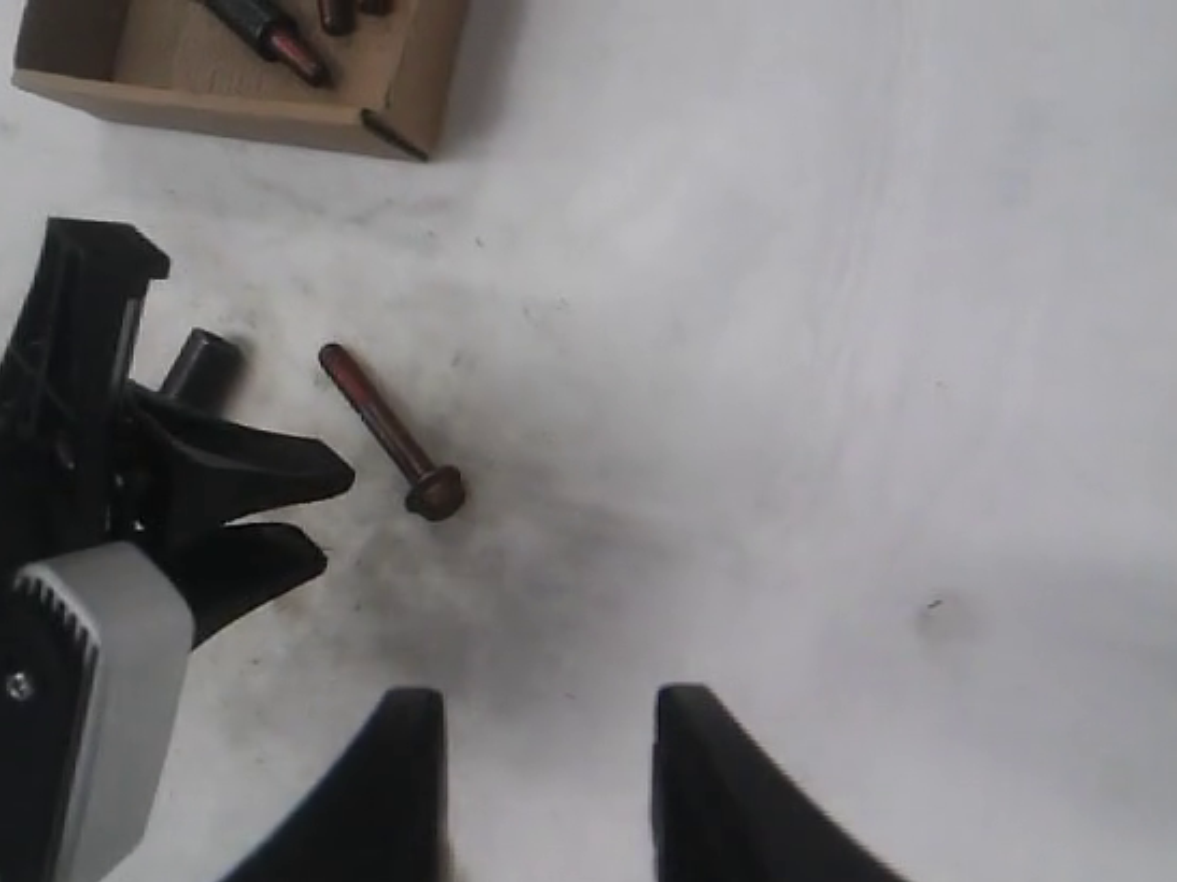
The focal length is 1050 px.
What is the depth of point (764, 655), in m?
0.303
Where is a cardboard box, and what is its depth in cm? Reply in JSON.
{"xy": [399, 97], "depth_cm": 32.4}
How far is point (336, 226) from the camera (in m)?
0.368
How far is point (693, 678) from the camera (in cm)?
31.0
